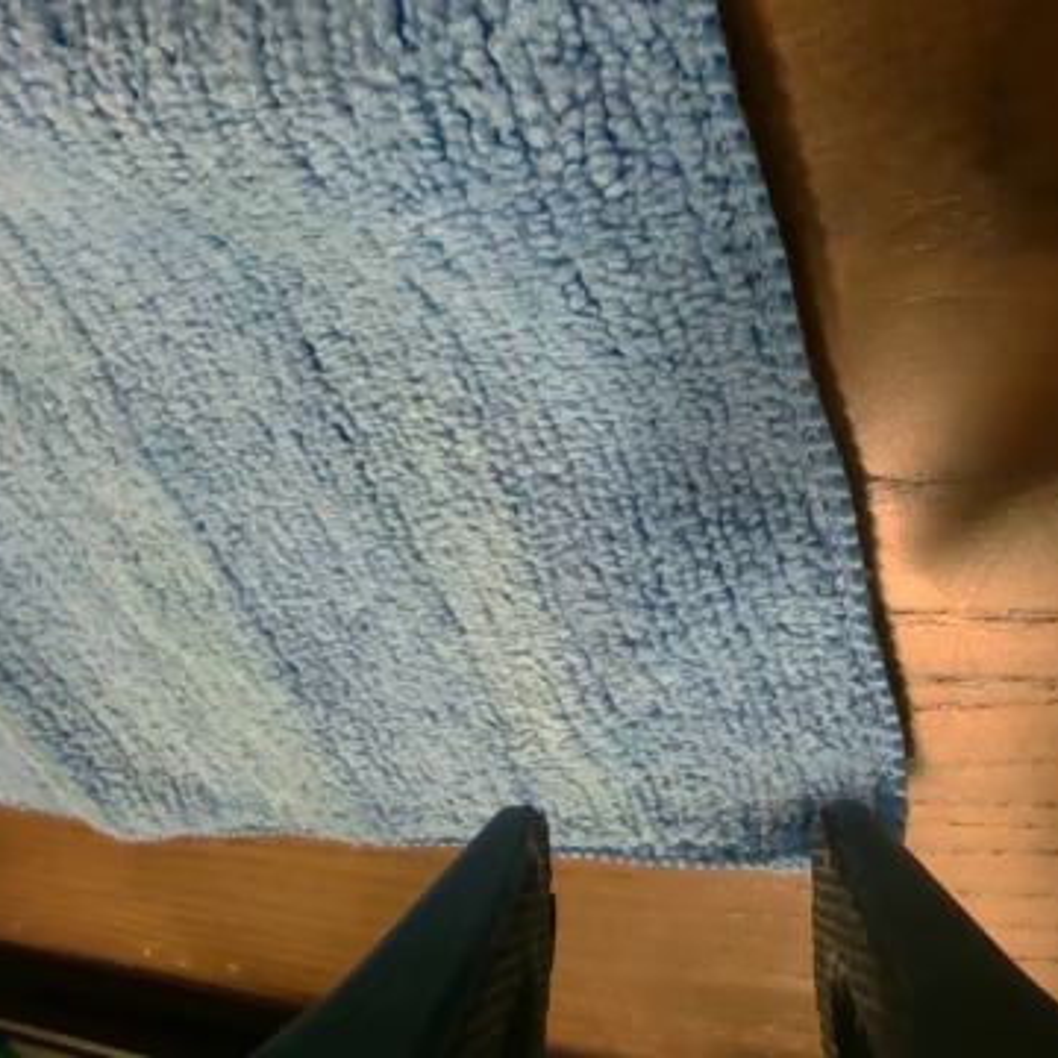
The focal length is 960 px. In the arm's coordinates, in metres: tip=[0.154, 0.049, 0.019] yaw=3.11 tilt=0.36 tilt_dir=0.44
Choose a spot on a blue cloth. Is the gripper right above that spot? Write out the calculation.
Blue cloth: pixel (298, 515)
Going straight down, the gripper lands at: (757, 656)
Error right in the image ≈ -0.069 m
Error up in the image ≈ 0.006 m
Image right, in the arm's axes = (cos(yaw), sin(yaw)) = (cos(3.11), sin(3.11)) = (-1.000, 0.032)
Image up, in the arm's axes = (-sin(yaw), cos(yaw)) = (-0.032, -1.000)
Move = error right × image right + error up × image up = -0.069 × (-1.000, 0.032) + 0.006 × (-0.032, -1.000) = (0.069, -0.008) m
Goal = tip + move = (0.154, 0.049) + (0.069, -0.008) = (0.223, 0.041) m
Distance to move = √(0.069² + (-0.008)²) = 0.069 m
Lined up (within 0.02 m)? 0.069 ≥ 0.02, so no
